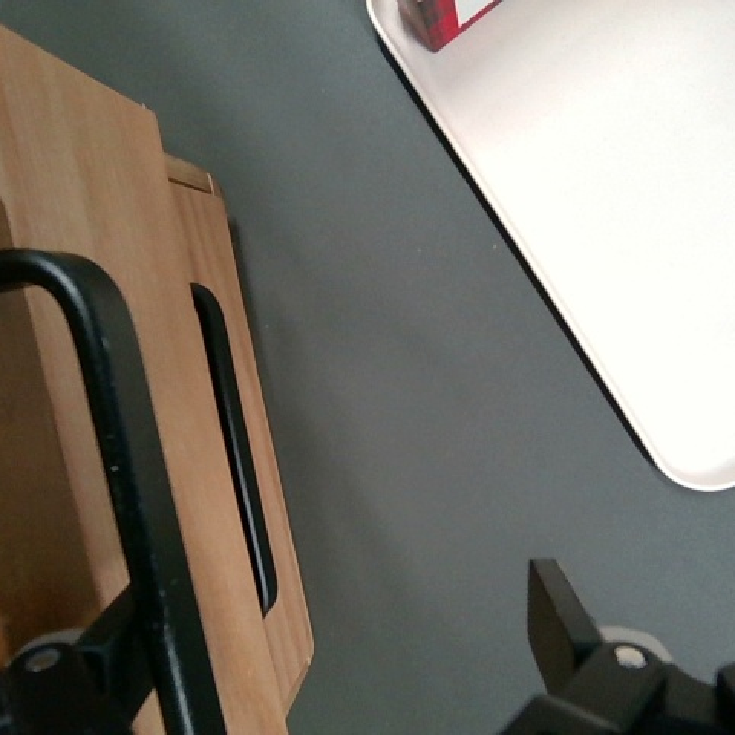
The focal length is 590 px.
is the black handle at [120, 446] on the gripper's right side no
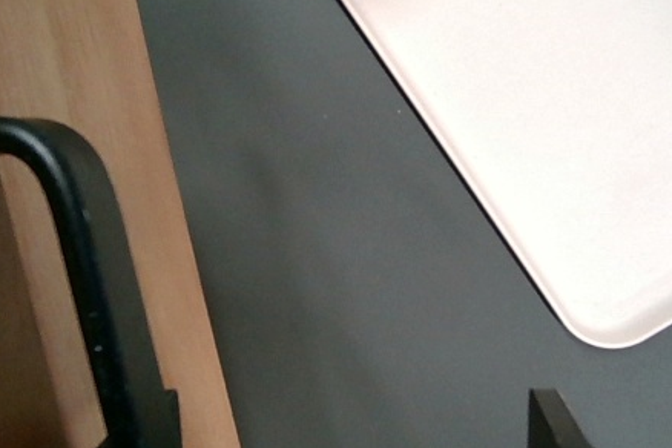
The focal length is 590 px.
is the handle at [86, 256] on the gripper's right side no
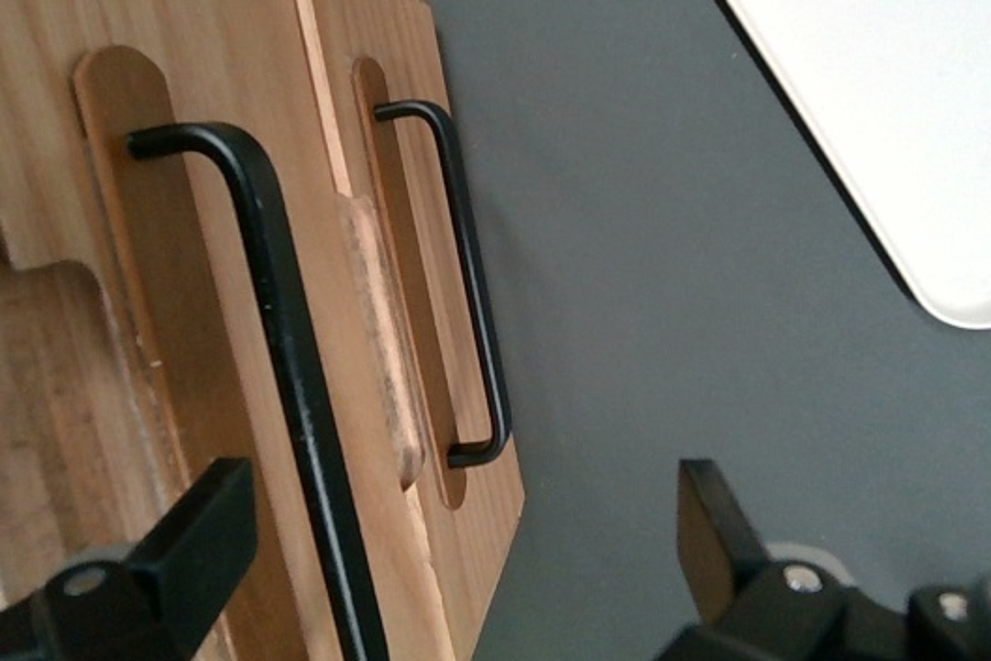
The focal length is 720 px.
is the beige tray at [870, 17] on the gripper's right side yes
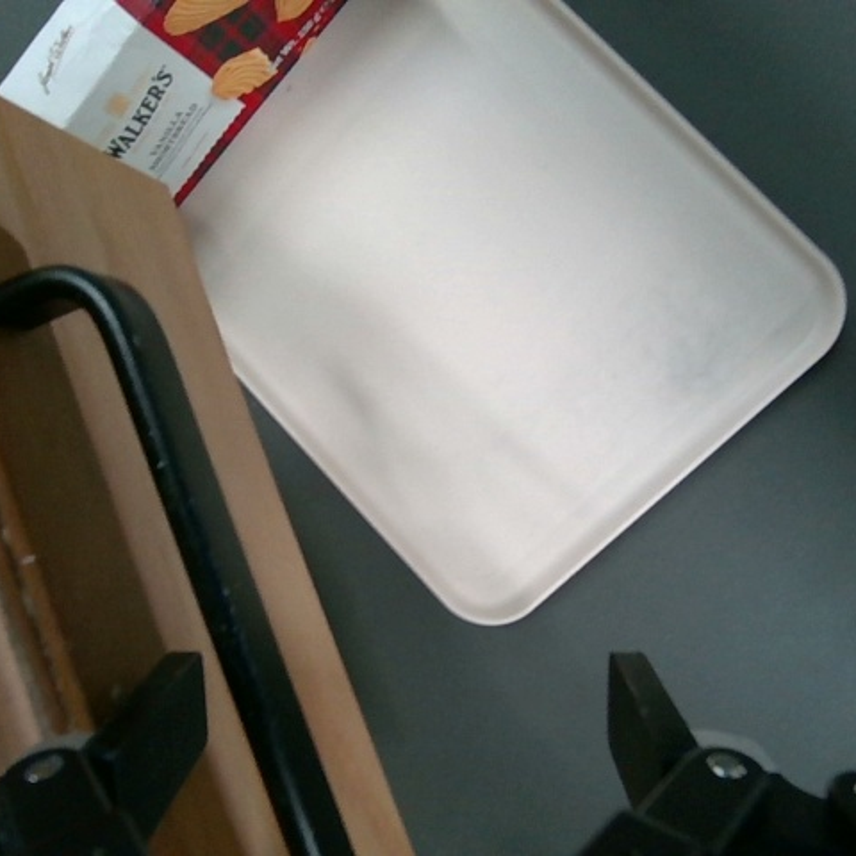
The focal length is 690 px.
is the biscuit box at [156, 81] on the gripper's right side no
